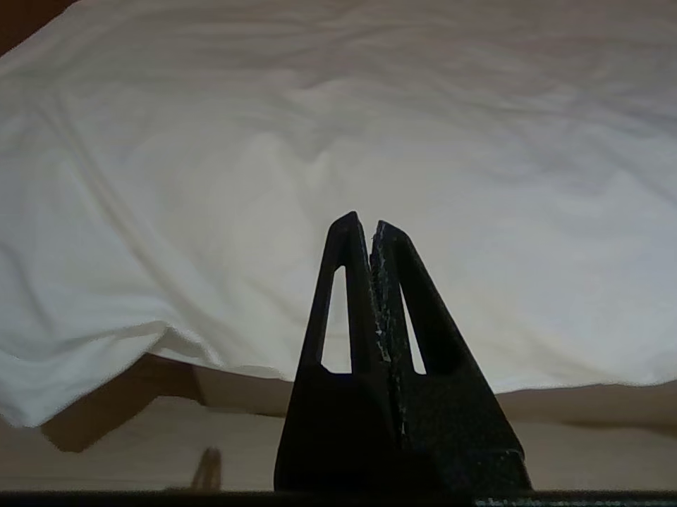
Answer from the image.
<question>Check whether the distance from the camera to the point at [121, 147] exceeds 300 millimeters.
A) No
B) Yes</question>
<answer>B</answer>
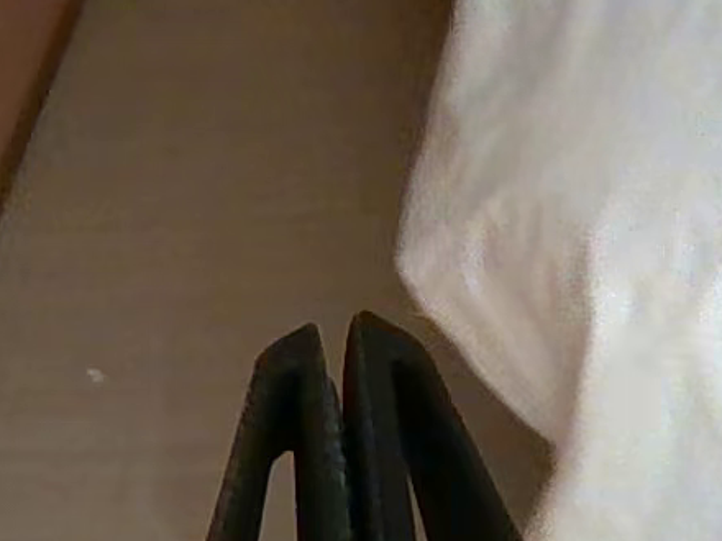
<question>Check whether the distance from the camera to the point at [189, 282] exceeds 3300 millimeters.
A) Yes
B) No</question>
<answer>B</answer>
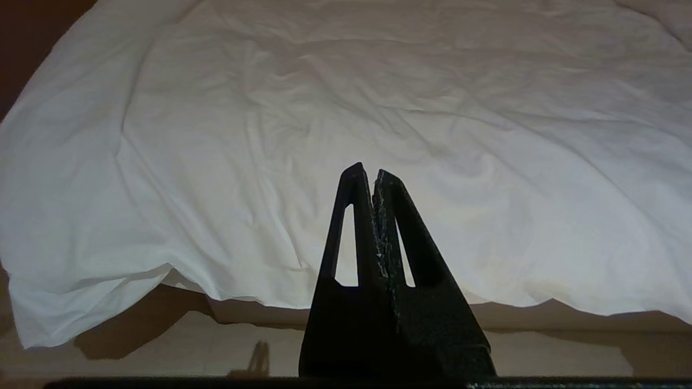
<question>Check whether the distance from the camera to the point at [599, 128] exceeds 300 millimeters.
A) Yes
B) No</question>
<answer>A</answer>
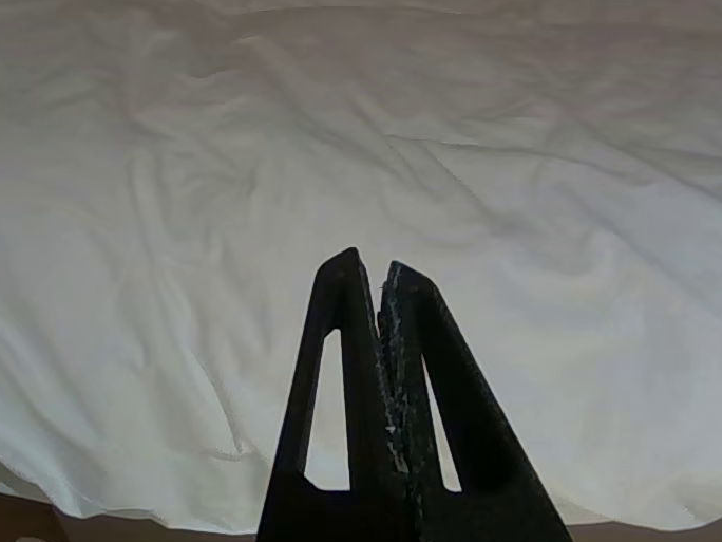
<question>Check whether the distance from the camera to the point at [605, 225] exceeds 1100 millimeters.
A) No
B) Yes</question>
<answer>A</answer>
